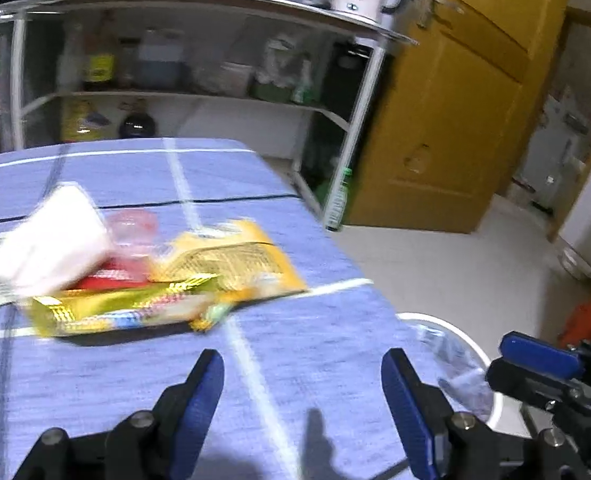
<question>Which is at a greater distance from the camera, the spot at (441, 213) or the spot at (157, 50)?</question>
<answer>The spot at (441, 213).</answer>
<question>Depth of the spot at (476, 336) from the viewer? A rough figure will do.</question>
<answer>90 centimetres.</answer>
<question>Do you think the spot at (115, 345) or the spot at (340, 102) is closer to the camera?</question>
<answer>The spot at (115, 345).</answer>
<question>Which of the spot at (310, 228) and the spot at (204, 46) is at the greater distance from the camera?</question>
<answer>The spot at (204, 46).</answer>
